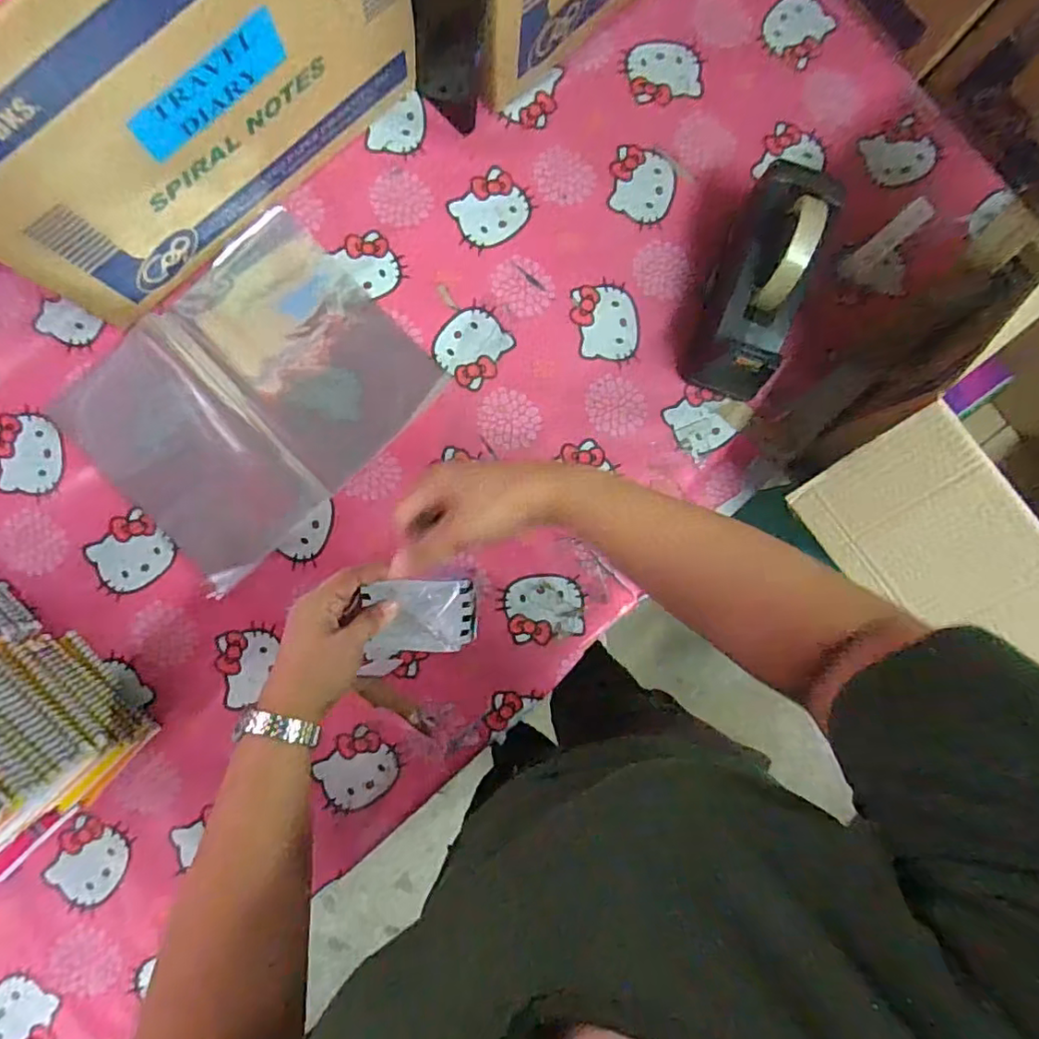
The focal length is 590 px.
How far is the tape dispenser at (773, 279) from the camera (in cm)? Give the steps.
Opposite edges: (803, 165), (715, 394)
True size ≈ 24.0 cm
Size in pixels = sqrt((803 - 715)^2 + (394 - 165)^2) = 245 px
Depth = focal length * true size / size in pixels = 590 * 24.0 / 245 = 57.8 cm
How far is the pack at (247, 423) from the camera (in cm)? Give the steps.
Opposite edges: (133, 505), (362, 286)
True size ≈ 32.4 cm
Size in pixels = sqrt((362 - 133)^2 + (505 - 286)^2) = 317 px
Depth = focal length * true size / size in pixels = 590 * 32.4 / 317 = 60.3 cm
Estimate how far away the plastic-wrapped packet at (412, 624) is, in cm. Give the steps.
Opposite edges: (345, 616), (477, 607)
True size ≈ 10.8 cm
Size in pixels = sqrt((477 - 345)^2 + (616 - 607)^2) = 132 px
Depth = focal length * true size / size in pixels = 590 * 10.8 / 132 = 48.3 cm
